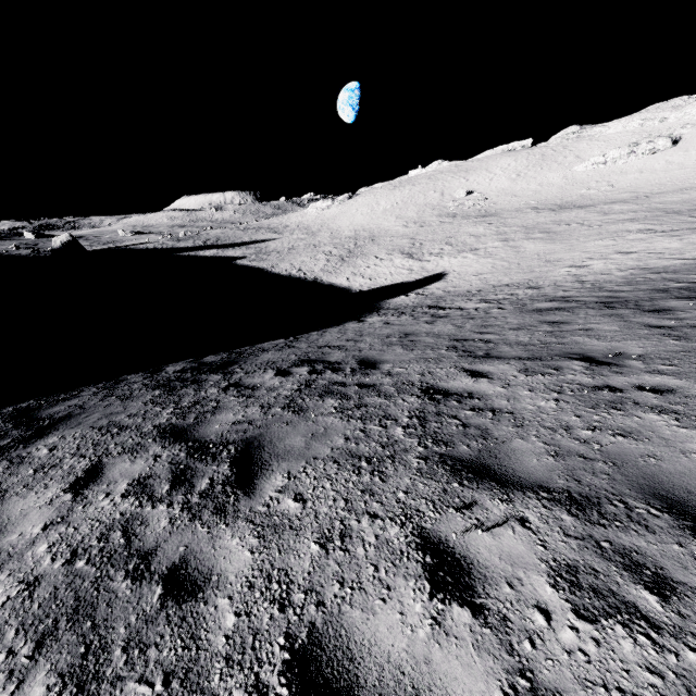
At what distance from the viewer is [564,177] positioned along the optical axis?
57.0 m

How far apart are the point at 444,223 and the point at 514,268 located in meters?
28.6

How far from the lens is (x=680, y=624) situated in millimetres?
1951

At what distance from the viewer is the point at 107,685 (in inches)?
80.8

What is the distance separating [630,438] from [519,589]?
2412mm

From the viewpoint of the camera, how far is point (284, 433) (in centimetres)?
468

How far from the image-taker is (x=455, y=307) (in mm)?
17562

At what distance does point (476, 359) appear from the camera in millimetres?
6988

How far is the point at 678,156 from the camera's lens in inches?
1925

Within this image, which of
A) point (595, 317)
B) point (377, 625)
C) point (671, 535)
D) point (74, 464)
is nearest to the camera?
point (377, 625)

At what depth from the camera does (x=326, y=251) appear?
49938mm

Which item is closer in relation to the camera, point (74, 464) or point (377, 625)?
point (377, 625)

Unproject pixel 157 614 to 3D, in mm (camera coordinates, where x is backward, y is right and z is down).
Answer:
(-2434, -1335, 1867)

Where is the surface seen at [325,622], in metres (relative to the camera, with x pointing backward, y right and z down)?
(-2.24, -0.14, 1.77)

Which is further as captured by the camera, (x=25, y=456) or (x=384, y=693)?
(x=25, y=456)

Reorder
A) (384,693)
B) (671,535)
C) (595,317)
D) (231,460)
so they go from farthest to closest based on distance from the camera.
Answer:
(595,317)
(231,460)
(671,535)
(384,693)

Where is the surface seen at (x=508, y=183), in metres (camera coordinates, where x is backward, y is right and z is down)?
(-61.88, 28.52, -29.29)

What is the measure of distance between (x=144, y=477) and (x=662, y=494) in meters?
5.05

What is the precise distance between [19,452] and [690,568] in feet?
24.5

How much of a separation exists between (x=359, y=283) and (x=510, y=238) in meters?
17.0

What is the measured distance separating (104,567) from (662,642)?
151 inches

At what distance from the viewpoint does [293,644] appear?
2.15 m

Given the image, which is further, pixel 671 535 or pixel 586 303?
pixel 586 303
